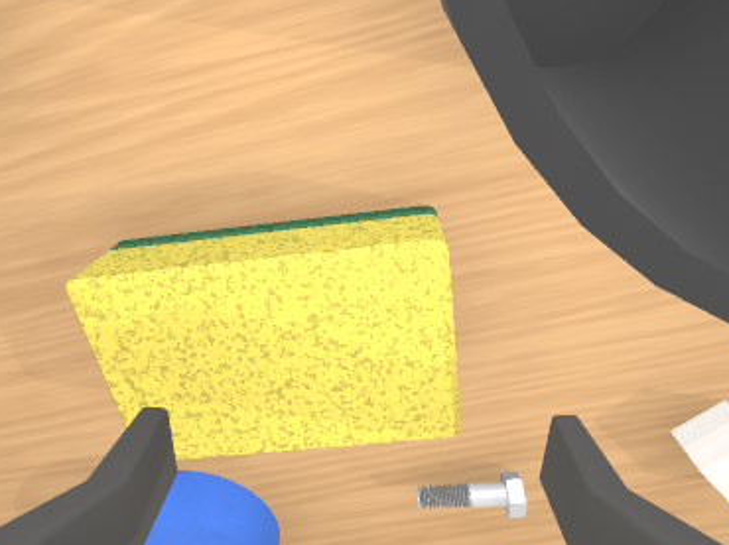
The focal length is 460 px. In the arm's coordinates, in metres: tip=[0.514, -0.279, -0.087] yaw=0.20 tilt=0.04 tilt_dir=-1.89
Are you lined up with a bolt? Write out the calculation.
Bolt: pixel (479, 494)
Going straight down, the gripper lands at: (361, 415)
Gap right in the picture ~ 0.042 m
Gap up in the picture ~ -0.053 m
Picture right, in the arm's axes = (cos(yaw), sin(yaw)) = (cos(0.20), sin(0.20)) = (0.980, 0.199)
Picture up, in the arm's axes = (-sin(yaw), cos(yaw)) = (-0.199, 0.980)
Move = gap right * picture right + gap up * picture up = 0.042 * (0.980, 0.199) + (-0.053) * (-0.199, 0.980) = (0.052, -0.044) m
Goal = tip + move = (0.514, -0.279) + (0.052, -0.044) = (0.566, -0.323) m
Distance to move = sqrt(0.052**2 + (-0.044)**2) = 0.068 m
Lined up (within 0.02 m)? 0.068 >= 0.02, so no
